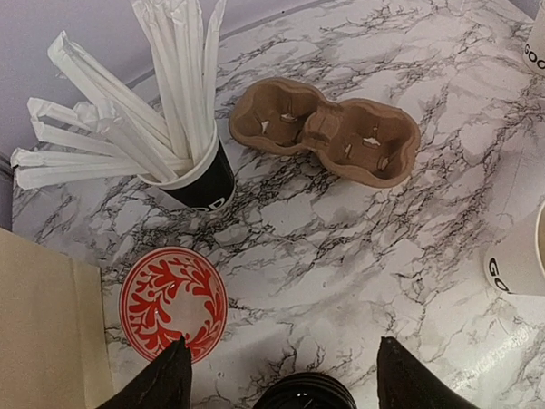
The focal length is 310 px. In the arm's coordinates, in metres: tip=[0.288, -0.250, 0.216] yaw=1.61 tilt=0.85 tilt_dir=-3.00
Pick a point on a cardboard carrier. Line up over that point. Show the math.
Cardboard carrier: pixel (325, 131)
Where the gripper would land: (309, 334)
Error right in the image ≈ 0.028 m
Error up in the image ≈ 0.205 m
Image right, in the arm's axes = (cos(yaw), sin(yaw)) = (cos(1.61), sin(1.61)) = (-0.039, 0.999)
Image up, in the arm's axes = (-sin(yaw), cos(yaw)) = (-0.999, -0.039)
Move = error right × image right + error up × image up = 0.028 × (-0.039, 0.999) + 0.205 × (-0.999, -0.039) = (-0.206, 0.020) m
New position = tip + move = (0.288, -0.250) + (-0.206, 0.020) = (0.082, -0.230) m
Length of the move = √((-0.206)² + 0.020²) = 0.207 m
Already lined up (within 0.02 m)? 0.207 ≥ 0.02, so no
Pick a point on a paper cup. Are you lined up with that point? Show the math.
Paper cup: pixel (528, 256)
Where the gripper would land: (309, 334)
Error right in the image ≈ 0.186 m
Error up in the image ≈ 0.041 m
Image right, in the arm's axes = (cos(yaw), sin(yaw)) = (cos(1.61), sin(1.61)) = (-0.039, 0.999)
Image up, in the arm's axes = (-sin(yaw), cos(yaw)) = (-0.999, -0.039)
Move = error right × image right + error up × image up = 0.186 × (-0.039, 0.999) + 0.041 × (-0.999, -0.039) = (-0.048, 0.184) m
New position = tip + move = (0.288, -0.250) + (-0.048, 0.184) = (0.240, -0.066) m
Length of the move = √((-0.048)² + 0.184²) = 0.190 m
Lined up (within 0.02 m)? 0.190 ≥ 0.02, so no
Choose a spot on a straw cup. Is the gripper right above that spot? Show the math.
Straw cup: pixel (200, 180)
Where the gripper would land: (309, 334)
Error right in the image ≈ -0.088 m
Error up in the image ≈ 0.135 m
Image right, in the arm's axes = (cos(yaw), sin(yaw)) = (cos(1.61), sin(1.61)) = (-0.039, 0.999)
Image up, in the arm's axes = (-sin(yaw), cos(yaw)) = (-0.999, -0.039)
Move = error right × image right + error up × image up = -0.088 × (-0.039, 0.999) + 0.135 × (-0.999, -0.039) = (-0.131, -0.093) m
New position = tip + move = (0.288, -0.250) + (-0.131, -0.093) = (0.157, -0.343) m
Length of the move = √((-0.131)² + (-0.093)²) = 0.161 m
Lined up (within 0.02 m)? 0.161 ≥ 0.02, so no
